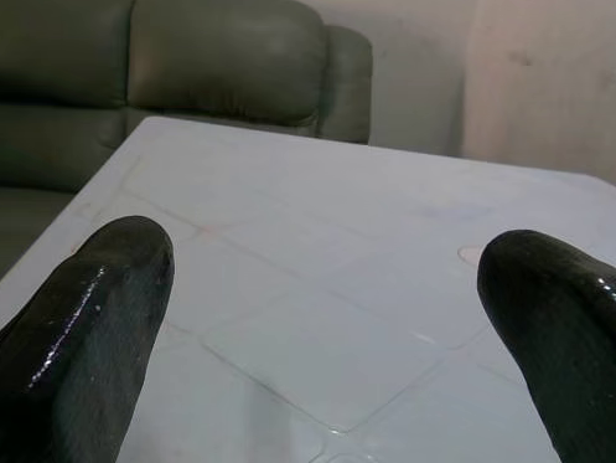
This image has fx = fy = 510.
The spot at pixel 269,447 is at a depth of 9.7 in.
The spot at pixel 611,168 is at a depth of 41.5 in.
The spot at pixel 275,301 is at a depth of 14.3 in.
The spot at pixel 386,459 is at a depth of 9.9 in.
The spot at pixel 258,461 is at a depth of 9.4 in.
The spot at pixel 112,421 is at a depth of 2.9 in.
